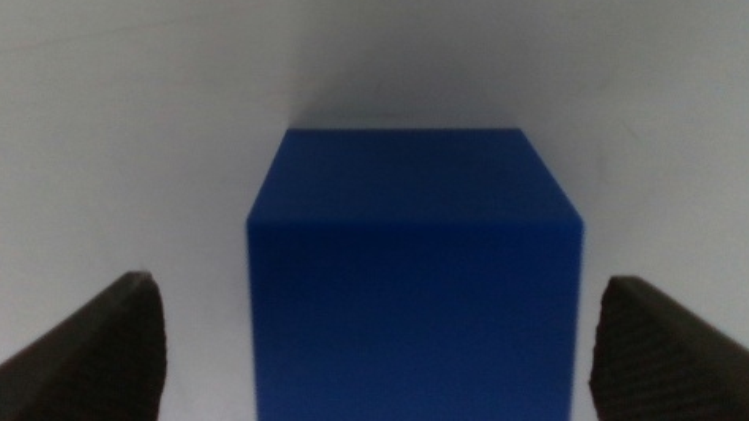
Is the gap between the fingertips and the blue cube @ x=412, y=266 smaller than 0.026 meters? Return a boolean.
True
